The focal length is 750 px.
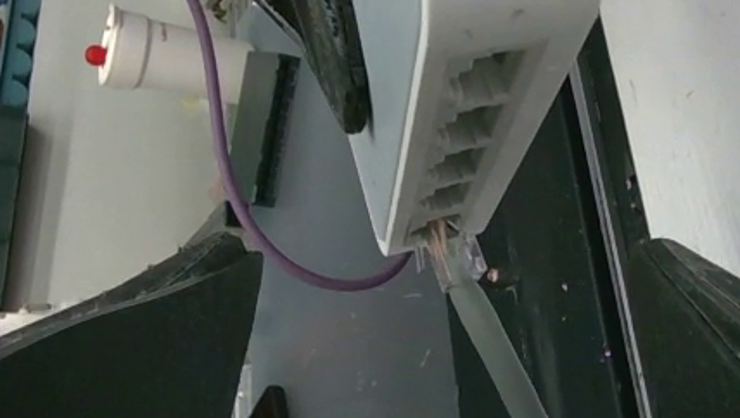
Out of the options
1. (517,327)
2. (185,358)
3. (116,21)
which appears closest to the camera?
(185,358)

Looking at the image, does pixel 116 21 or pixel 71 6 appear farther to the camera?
pixel 71 6

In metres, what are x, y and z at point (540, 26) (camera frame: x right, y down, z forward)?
(0.021, -0.022, 0.087)

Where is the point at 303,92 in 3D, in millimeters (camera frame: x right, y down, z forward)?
(-64, -118, 759)

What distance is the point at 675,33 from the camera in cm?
34.9

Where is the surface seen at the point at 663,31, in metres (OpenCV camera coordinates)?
(0.146, -0.088, 0.355)

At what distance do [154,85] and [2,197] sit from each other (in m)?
1.570

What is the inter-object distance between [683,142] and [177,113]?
235.3 centimetres

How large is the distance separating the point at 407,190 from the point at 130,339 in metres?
0.051

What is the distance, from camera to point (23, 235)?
225.0 cm

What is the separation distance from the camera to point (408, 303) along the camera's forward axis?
538 mm

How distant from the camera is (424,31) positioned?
8.6 cm

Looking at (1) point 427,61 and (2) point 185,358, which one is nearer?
(1) point 427,61

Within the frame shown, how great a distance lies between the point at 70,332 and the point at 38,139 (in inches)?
97.00

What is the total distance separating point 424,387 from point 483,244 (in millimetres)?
113

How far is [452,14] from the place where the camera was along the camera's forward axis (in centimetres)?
8.3

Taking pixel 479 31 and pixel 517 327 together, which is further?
pixel 517 327

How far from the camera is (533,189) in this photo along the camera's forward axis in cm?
43.0

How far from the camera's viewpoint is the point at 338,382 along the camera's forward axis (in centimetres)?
62.4

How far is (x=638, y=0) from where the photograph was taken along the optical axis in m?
0.371

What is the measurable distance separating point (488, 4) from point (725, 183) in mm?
274

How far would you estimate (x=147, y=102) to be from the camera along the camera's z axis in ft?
8.262

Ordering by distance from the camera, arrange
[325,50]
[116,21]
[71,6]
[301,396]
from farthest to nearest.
[71,6], [116,21], [301,396], [325,50]
